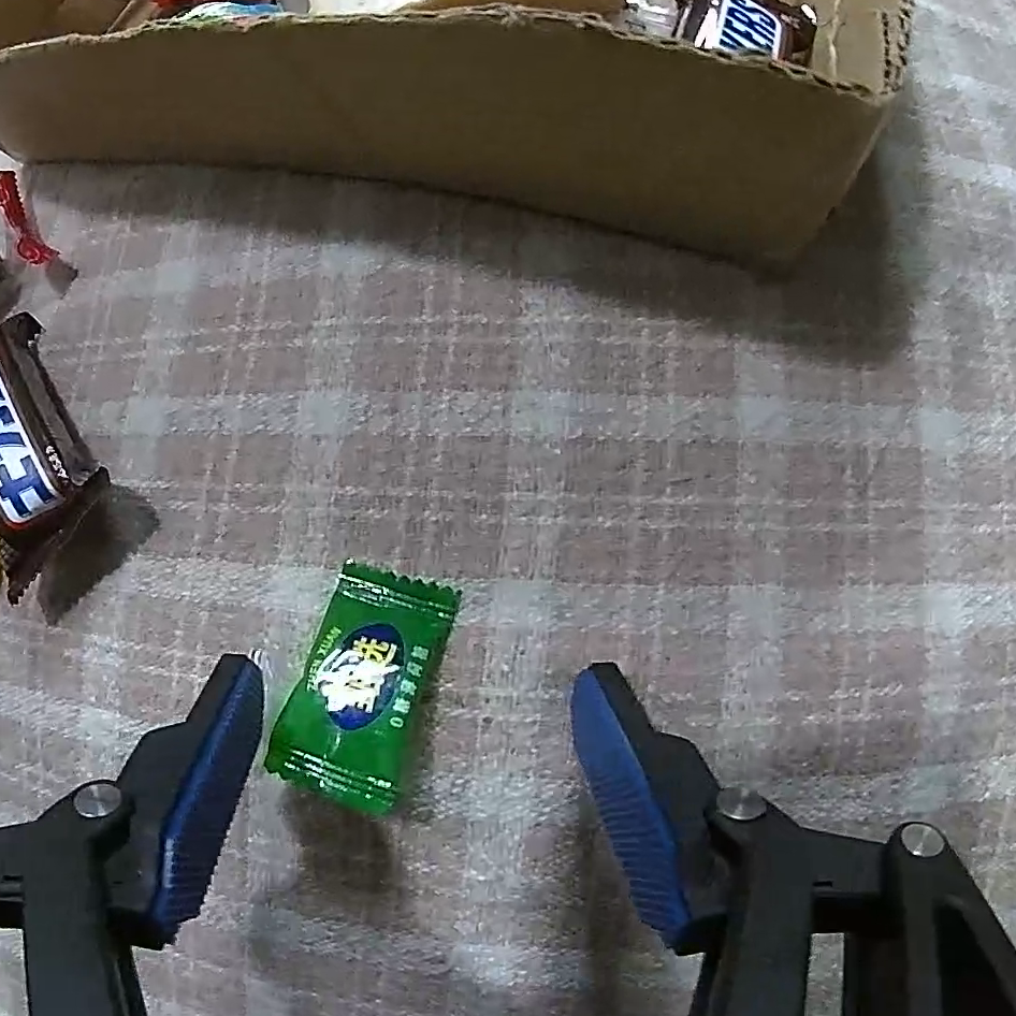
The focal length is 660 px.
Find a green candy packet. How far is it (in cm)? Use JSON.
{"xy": [344, 728], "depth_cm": 11.2}
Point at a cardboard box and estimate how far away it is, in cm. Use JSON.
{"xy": [559, 113], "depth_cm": 9.8}
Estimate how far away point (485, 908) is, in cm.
11.7
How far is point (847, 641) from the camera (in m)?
0.110
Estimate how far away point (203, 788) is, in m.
0.081
